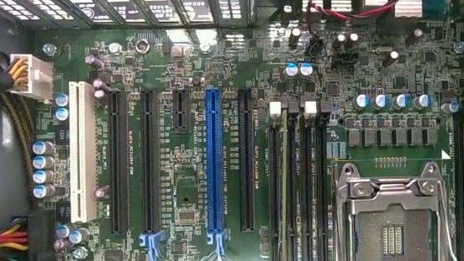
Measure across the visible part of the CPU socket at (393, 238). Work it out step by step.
Physical span ~ 7.7 cm
Endpoints: (334, 240), (451, 238)
Span in pixels = sqrt((451 - 334)**2 + (240 - 238)**2) = 117 px
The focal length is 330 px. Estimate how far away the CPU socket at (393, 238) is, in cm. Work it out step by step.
Distance from the camera = focal length * physical span / span in pixels = 330 * 7.7 / 117 = 21.7 cm
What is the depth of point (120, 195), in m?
0.21
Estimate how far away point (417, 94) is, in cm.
22.1
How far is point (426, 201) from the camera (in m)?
0.21
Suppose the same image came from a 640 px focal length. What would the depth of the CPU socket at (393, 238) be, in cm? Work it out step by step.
Distance from the camera = focal length * physical span / span in pixels = 640 * 7.7 / 117 = 42.1 cm
